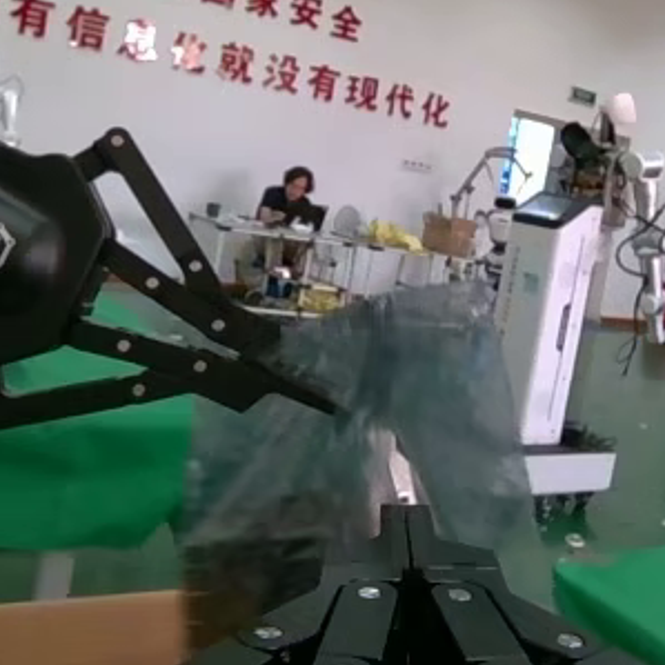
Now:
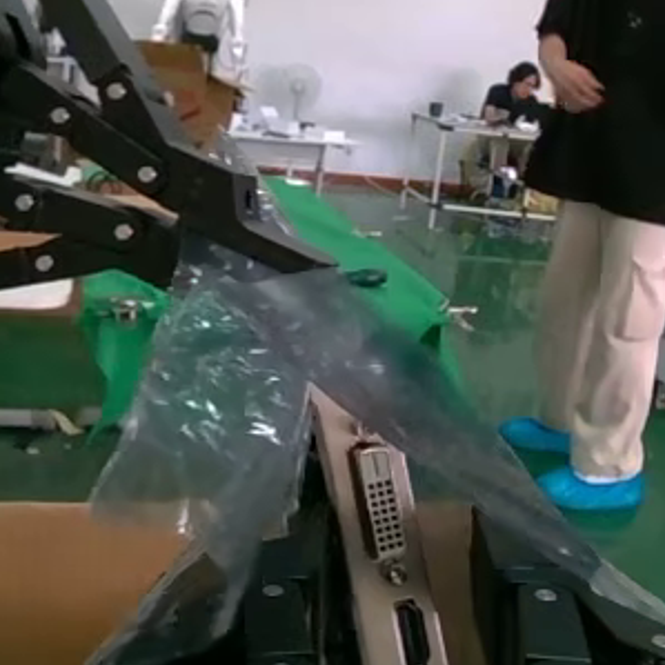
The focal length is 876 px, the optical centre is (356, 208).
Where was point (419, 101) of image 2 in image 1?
[196, 201]
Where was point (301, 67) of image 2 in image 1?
hidden
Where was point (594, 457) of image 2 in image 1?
hidden
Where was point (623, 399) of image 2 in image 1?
hidden
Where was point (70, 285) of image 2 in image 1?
out of view
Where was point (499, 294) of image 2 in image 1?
hidden
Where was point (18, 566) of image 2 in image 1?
out of view
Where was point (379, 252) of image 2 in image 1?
hidden
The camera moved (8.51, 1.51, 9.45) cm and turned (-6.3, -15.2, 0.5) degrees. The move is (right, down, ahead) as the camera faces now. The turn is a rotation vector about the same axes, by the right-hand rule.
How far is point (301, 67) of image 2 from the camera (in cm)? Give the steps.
Same point in image 1: hidden, so can't triangulate
Estimated depth ≈ 644.0 cm
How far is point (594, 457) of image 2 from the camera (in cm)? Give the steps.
Same point in image 1: hidden, so can't triangulate
Estimated depth ≈ 232.8 cm
